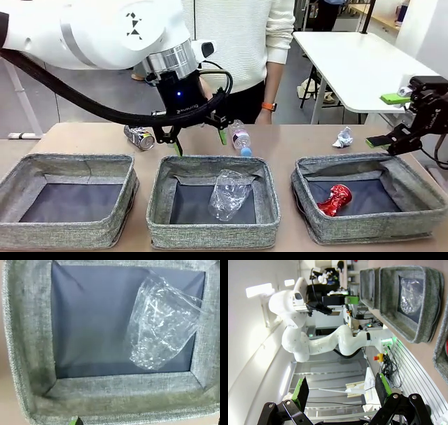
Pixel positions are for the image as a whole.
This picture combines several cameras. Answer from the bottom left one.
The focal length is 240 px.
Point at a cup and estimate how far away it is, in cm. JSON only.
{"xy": [162, 320], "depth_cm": 32.8}
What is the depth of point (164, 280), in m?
0.306
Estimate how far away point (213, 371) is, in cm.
35.4
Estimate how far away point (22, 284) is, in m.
0.251
